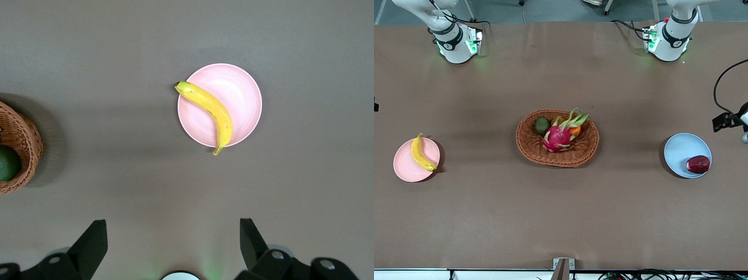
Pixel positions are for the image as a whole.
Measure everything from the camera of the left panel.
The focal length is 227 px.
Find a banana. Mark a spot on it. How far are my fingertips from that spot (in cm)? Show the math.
Where the fingertips would meet: pixel (173, 222), depth ≈ 16.4 cm
Banana: pixel (209, 111), depth ≈ 51.7 cm
Forward = object depth − fingertip depth = 51.7 − 16.4 = 35.3 cm
Right of the fingertips ≈ 5.9 cm
Down from the fingertips ≈ -12.6 cm
Straight-line distance = √(forward² + right² + down²) = √(35.3² + 5.9² + (-12.6)²) = 37.9 cm
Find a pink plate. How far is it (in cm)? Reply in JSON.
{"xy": [242, 96], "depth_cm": 53.9}
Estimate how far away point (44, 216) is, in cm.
65.3
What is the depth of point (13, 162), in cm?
55.9
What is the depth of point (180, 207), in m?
0.632
